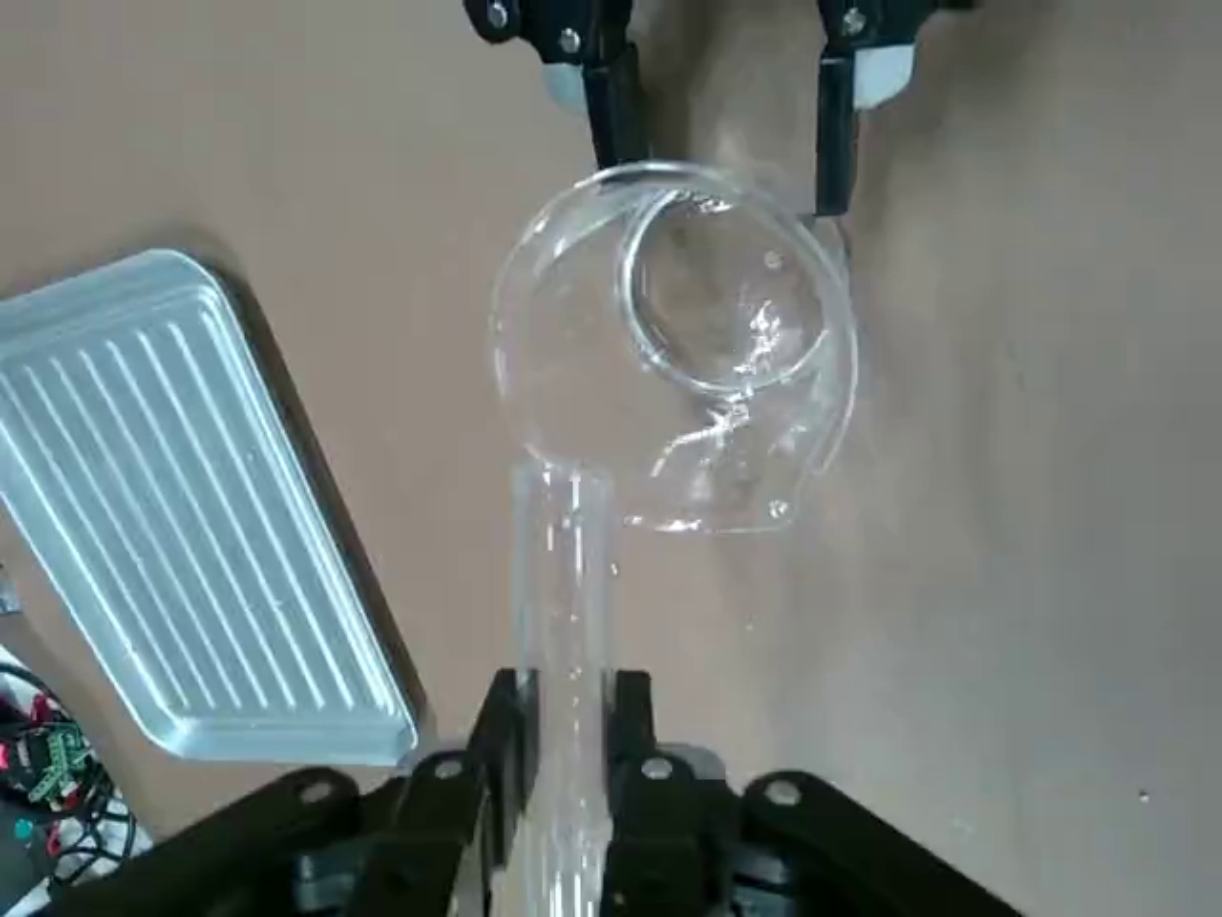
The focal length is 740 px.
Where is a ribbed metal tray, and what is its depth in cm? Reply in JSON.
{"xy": [159, 495], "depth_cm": 34.9}
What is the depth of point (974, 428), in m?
0.231
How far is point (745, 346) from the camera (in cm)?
23.9
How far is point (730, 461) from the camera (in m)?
0.197
